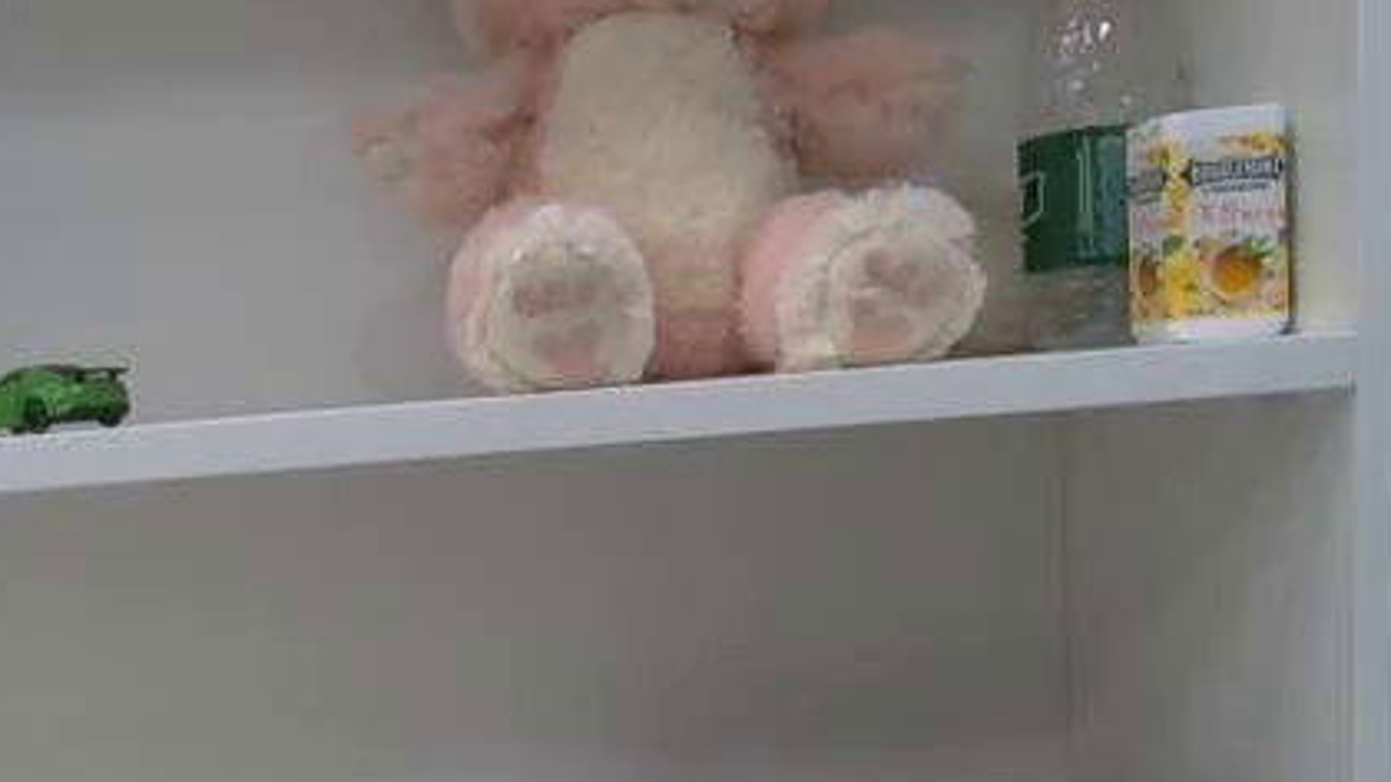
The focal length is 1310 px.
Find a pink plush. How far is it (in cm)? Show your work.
Position in the image: (637, 164)
Endpoints: (441, 84), (929, 43)
Apparent span = √((929 - 441)² + (84 - 43)²) = 490 px
Actual span ≈ 19.9 cm
Depth = focal length · actual span / apparent span = 1310 · 19.9 / 490 = 53.2 cm
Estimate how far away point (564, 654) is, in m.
0.681
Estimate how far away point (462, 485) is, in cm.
67.1
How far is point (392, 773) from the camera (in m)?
0.689
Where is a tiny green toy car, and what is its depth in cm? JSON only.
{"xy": [34, 399], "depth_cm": 47.1}
